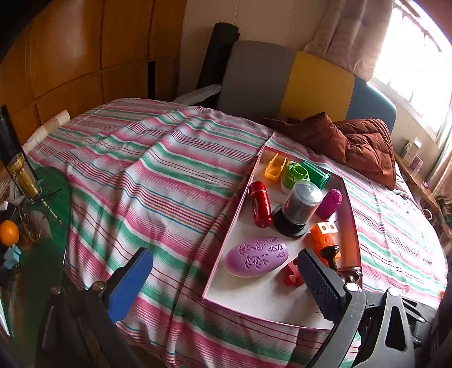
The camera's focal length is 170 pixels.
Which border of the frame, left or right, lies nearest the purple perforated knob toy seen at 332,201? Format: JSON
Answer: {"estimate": "right"}
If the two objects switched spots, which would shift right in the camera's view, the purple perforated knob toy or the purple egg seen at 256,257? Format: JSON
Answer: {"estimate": "the purple egg"}
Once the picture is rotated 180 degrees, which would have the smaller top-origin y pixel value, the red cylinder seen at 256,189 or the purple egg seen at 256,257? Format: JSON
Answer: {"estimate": "the purple egg"}
